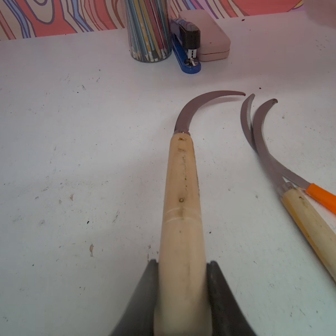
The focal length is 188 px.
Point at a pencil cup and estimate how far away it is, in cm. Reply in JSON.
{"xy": [148, 31], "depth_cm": 32.7}
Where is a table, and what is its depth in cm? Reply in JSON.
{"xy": [26, 146], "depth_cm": 25.1}
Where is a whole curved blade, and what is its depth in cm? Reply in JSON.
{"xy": [200, 101], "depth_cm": 29.7}
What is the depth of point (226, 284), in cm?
7.0
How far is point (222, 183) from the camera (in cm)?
22.2
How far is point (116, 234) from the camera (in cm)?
19.0
